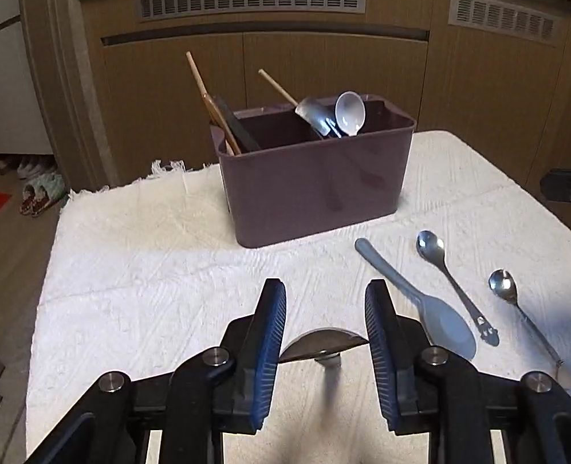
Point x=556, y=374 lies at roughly 8.2 inches from the camera.
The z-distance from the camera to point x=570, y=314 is 9.8 inches.
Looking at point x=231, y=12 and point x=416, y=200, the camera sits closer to point x=416, y=200.
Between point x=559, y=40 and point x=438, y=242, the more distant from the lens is point x=559, y=40.
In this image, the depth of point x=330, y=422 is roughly 8.5 inches.
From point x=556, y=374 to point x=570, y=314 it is 2.9 inches.
